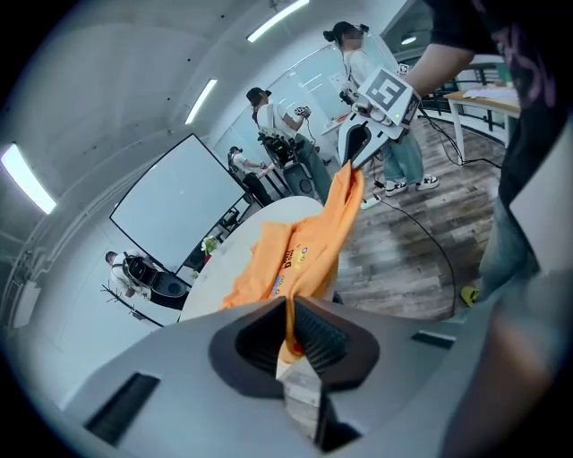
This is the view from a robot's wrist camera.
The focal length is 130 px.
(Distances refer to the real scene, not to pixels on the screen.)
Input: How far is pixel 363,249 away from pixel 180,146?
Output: Just about 199.5 cm.
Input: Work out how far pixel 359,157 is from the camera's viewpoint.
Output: It's roughly 22.3 cm from the lens.
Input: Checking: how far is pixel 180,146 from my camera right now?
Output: I'd estimate 100.8 cm.
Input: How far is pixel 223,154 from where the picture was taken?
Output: Maybe 373.1 cm.
